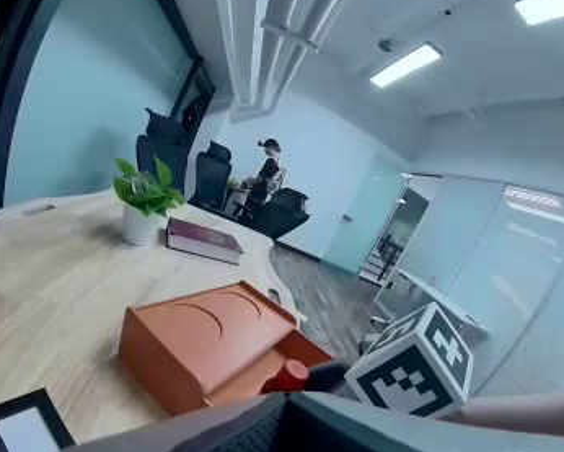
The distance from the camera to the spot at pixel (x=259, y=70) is 255.0 cm.
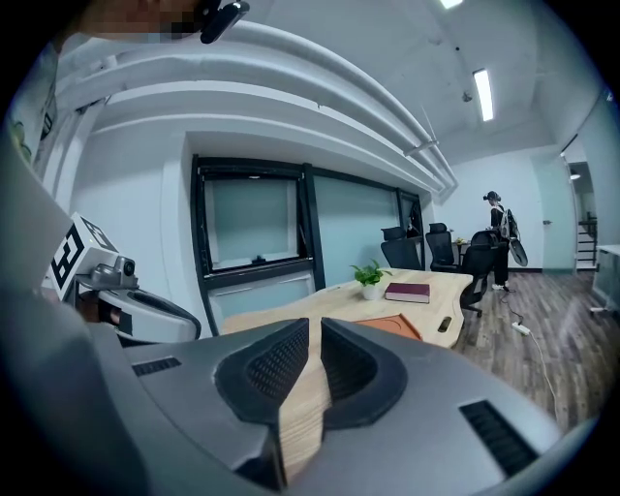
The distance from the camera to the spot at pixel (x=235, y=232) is 113.5 cm.
